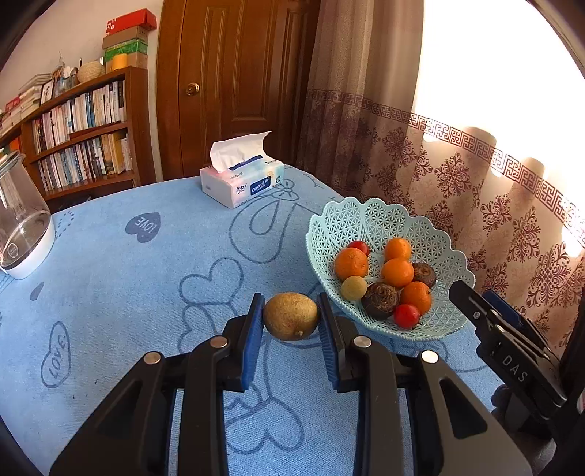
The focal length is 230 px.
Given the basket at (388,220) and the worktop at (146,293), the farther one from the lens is the basket.
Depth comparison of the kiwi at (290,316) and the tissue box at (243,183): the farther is the tissue box.
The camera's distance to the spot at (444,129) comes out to 44.8 centimetres.
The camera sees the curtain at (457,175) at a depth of 51.3 centimetres.
